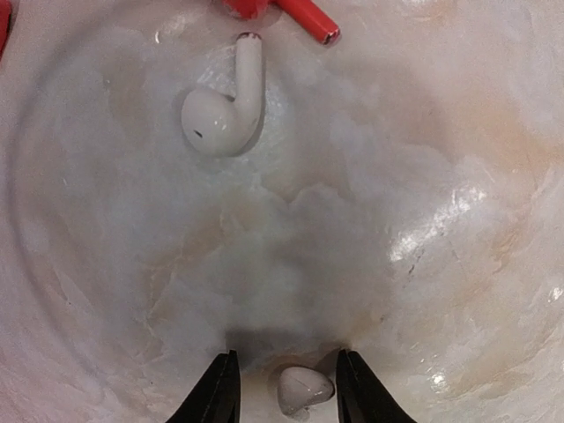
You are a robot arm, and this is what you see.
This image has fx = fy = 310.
So how far away from us is the glossy white earbud at pixel (305,388) in this picture? Use m. 0.091
depth of the red earbud at pixel (307,23)
Use m. 0.065
Check if the surface at (86,388) is closer to camera than the stemmed earbud at pixel (219,111). No
